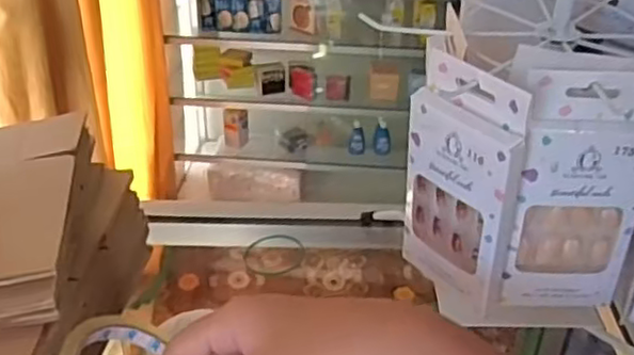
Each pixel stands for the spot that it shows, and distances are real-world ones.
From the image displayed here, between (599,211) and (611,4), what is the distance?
141 mm

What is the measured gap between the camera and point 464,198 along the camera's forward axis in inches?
14.80

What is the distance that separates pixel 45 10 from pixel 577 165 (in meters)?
1.05

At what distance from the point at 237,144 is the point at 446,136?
174.1 centimetres

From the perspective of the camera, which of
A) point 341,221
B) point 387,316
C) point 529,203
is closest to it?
point 387,316

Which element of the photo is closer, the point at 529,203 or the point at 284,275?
the point at 529,203

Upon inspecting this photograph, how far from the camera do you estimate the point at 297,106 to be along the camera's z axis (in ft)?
6.58

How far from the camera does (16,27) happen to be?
1.11 metres

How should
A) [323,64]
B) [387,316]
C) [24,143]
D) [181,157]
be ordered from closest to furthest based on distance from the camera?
[387,316]
[24,143]
[323,64]
[181,157]

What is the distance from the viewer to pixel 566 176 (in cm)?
36.1

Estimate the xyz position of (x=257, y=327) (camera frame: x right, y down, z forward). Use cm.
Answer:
(-2.9, 7.2, 33.6)

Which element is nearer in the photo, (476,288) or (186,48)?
(476,288)

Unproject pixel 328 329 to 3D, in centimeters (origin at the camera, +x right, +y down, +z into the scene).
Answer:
(0.5, 7.0, 32.1)

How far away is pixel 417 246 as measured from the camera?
1.407 feet

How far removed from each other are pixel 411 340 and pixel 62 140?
0.31 metres

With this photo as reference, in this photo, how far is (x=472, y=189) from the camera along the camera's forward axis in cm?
36.8

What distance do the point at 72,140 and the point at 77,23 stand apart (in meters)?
0.82

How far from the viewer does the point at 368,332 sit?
31.6 centimetres

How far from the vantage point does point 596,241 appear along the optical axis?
38.9cm

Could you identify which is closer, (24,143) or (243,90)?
(24,143)

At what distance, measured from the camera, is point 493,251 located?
0.38 metres

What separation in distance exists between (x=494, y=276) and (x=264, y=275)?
169.1 centimetres

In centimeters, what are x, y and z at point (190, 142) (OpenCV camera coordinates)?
(-42.4, -11.8, 234.0)
